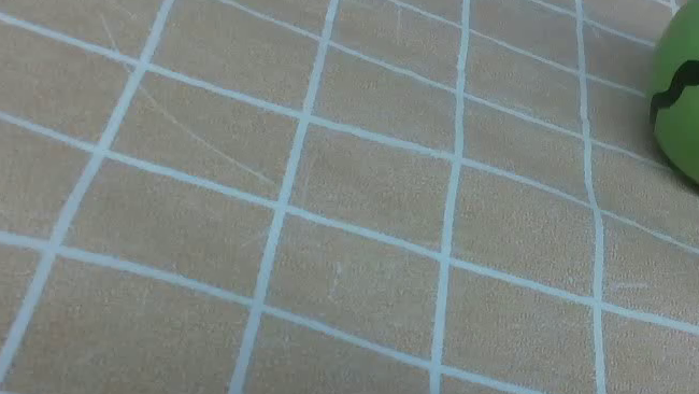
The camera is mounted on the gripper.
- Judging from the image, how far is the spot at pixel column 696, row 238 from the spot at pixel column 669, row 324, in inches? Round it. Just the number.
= 2
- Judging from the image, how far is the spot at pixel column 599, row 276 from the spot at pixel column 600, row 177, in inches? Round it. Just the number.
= 2
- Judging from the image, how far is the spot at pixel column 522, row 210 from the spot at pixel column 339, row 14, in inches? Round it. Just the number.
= 4
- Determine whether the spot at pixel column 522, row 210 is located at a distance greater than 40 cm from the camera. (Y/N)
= N
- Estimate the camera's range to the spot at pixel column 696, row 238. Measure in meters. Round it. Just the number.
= 0.31
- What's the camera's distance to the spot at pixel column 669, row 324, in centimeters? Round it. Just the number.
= 28
